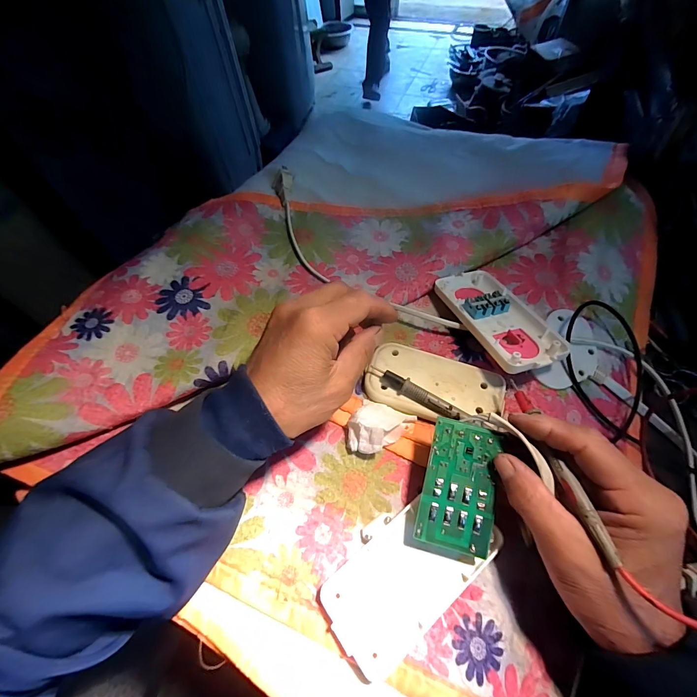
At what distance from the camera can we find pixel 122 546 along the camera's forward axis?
0.679 feet

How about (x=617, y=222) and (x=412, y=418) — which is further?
(x=617, y=222)

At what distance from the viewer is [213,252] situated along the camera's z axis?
0.357m

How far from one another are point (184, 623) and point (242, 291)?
0.266 metres

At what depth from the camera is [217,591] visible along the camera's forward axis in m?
0.241

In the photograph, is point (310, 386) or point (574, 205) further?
point (574, 205)

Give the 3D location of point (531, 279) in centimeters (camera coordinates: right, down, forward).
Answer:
(18.6, -7.0, 34.9)

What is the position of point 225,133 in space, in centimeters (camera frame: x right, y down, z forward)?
(-54.0, -94.6, 150.9)

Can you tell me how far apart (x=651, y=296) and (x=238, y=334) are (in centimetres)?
41.8

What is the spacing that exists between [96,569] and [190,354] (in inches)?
6.35

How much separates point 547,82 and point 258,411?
2005mm

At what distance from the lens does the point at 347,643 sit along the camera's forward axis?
0.704 feet

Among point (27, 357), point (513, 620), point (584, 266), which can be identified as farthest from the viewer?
point (584, 266)

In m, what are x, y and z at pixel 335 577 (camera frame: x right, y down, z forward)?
(-0.009, 0.157, 0.236)

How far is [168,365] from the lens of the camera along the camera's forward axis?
11.71 inches

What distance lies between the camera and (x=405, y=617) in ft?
0.739

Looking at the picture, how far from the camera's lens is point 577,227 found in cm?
37.5

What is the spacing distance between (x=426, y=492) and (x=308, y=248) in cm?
26.5

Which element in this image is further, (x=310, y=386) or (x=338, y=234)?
(x=338, y=234)

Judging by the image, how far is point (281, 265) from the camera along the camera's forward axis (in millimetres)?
362

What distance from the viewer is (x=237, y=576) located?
0.244 meters

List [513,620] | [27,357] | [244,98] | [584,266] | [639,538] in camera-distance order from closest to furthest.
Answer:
[639,538] → [513,620] → [27,357] → [584,266] → [244,98]

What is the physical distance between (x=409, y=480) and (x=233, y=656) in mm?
164
